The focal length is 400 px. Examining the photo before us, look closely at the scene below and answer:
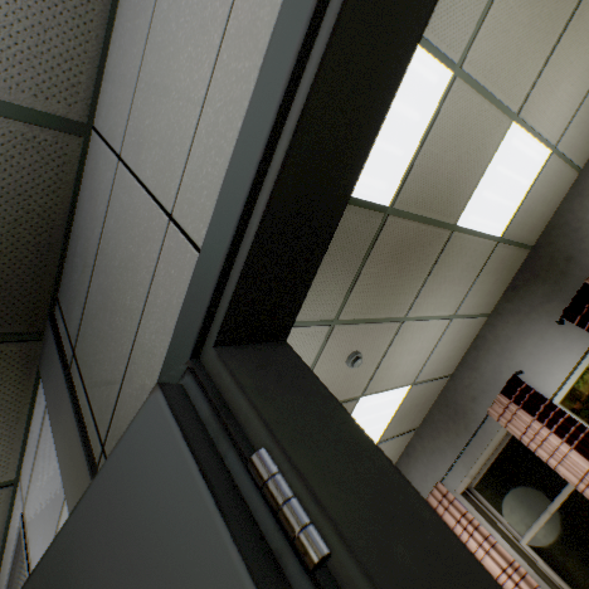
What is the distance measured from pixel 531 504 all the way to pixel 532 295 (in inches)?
102

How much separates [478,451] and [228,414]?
5.60 metres

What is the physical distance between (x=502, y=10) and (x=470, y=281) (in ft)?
8.59

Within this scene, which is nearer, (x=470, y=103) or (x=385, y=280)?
(x=470, y=103)

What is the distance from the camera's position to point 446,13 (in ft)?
7.25

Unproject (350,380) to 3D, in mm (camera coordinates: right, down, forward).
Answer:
(557, 832, 4023)

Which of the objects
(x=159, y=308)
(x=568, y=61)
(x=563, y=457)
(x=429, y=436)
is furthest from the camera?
(x=429, y=436)

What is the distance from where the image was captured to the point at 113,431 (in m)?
1.27

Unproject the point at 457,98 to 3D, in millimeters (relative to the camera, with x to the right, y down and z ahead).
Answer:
(1125, -1353, 2661)

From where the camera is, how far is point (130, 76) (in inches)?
50.5

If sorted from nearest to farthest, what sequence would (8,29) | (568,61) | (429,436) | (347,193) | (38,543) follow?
(347,193) < (8,29) < (38,543) < (568,61) < (429,436)

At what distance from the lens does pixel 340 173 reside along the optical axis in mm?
778

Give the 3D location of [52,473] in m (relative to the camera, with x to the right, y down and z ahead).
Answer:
(-1.05, 0.77, 1.83)

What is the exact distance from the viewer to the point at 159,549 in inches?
26.8

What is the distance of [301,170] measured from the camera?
2.37ft

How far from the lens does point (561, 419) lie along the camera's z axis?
14.9 ft

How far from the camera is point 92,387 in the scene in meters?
1.45

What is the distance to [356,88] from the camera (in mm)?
689

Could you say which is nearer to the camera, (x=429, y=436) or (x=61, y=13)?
(x=61, y=13)

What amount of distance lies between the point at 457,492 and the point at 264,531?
593 centimetres

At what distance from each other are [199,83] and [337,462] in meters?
0.87

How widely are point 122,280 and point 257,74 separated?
31.0 inches

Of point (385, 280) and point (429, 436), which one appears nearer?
point (385, 280)
